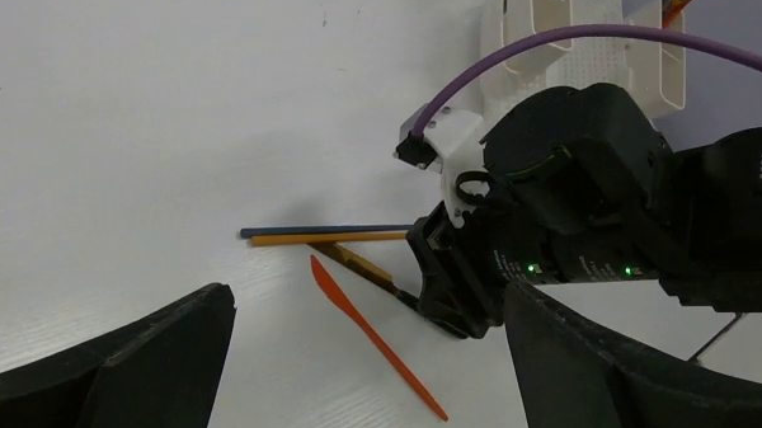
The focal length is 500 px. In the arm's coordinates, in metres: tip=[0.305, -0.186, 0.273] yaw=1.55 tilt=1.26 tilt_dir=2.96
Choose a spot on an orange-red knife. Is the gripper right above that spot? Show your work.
Orange-red knife: pixel (377, 338)
Spot straight below the gripper: (223, 360)
Gap right in the image: about 0.128 m
Gap up in the image: about 0.024 m
Image right, in the arm's axes = (cos(yaw), sin(yaw)) = (cos(1.55), sin(1.55)) = (0.021, 1.000)
Image up, in the arm's axes = (-sin(yaw), cos(yaw)) = (-1.000, 0.021)
Move = gap right * image right + gap up * image up = 0.128 * (0.021, 1.000) + 0.024 * (-1.000, 0.021) = (-0.021, 0.129) m
Target = tip + move = (0.305, -0.186) + (-0.021, 0.129) = (0.284, -0.057) m
Length of the move = sqrt((-0.021)^2 + 0.129^2) = 0.131 m
Lined up (within 0.02 m)? 0.131 >= 0.02, so no
